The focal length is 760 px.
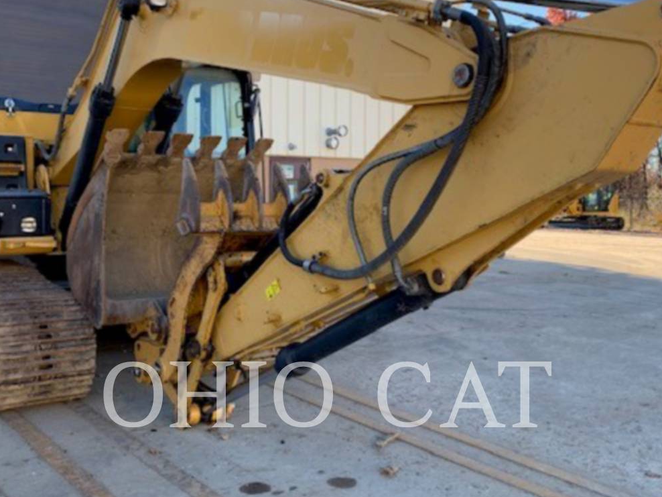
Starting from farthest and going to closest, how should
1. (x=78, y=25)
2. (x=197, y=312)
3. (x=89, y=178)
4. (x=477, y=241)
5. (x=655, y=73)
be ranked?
(x=78, y=25) > (x=89, y=178) > (x=197, y=312) > (x=477, y=241) > (x=655, y=73)

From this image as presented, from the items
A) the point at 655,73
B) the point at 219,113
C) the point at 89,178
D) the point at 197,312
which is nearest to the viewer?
the point at 655,73

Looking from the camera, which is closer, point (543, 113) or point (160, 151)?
point (543, 113)

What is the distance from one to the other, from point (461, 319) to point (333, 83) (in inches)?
227

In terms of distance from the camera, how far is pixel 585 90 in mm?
2722

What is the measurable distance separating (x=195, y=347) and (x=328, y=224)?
130 cm

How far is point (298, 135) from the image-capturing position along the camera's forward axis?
14772mm

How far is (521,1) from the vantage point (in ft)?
10.7

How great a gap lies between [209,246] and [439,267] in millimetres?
1502

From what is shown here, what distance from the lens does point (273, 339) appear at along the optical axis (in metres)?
4.00

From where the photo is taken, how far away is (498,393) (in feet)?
19.0

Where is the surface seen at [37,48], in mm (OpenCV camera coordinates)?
(-4596, -3127, 11602)

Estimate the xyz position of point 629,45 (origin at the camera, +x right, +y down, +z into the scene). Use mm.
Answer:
(1033, -701, 2621)

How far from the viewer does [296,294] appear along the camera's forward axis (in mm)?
3790

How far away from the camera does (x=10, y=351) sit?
4883 mm

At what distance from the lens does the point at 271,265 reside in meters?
3.90

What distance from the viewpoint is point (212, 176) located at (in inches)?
213

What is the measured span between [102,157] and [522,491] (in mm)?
3198

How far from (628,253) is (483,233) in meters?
15.7

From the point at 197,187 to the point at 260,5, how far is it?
107cm

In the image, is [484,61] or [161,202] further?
[161,202]

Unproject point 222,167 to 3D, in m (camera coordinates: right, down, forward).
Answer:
(-0.64, -0.48, 4.44)
